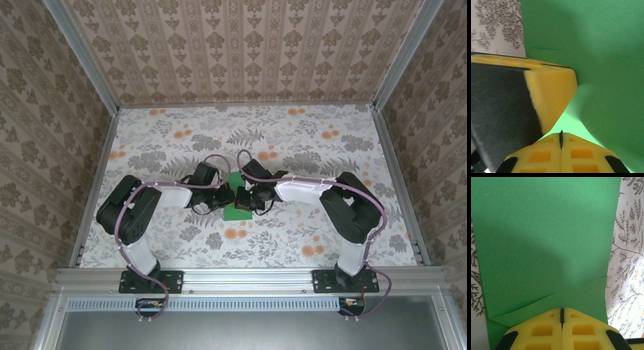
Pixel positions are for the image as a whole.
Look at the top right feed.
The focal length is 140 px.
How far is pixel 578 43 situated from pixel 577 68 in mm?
16

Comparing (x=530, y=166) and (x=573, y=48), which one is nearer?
(x=530, y=166)

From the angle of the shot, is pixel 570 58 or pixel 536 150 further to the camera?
pixel 570 58

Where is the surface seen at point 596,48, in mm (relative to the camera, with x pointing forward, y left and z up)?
(82, -23, 22)

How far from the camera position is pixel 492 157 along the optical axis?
0.068m

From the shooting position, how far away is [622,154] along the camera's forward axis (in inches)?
3.76

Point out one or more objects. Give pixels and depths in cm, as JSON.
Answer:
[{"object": "paper", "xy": [616, 72], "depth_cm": 8.0}]

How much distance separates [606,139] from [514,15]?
115mm

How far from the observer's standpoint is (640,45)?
0.069 metres

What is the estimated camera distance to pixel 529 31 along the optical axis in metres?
0.105

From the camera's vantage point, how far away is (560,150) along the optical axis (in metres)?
0.068

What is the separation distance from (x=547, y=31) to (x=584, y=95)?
2.00 inches

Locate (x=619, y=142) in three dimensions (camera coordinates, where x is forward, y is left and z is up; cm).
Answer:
(9.4, -4.2, -3.8)

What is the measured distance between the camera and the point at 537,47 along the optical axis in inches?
4.17

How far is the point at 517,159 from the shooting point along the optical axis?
0.061 meters

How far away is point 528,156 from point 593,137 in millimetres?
57

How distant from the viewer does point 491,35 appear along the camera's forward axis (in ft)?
0.432

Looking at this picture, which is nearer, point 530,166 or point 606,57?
point 530,166
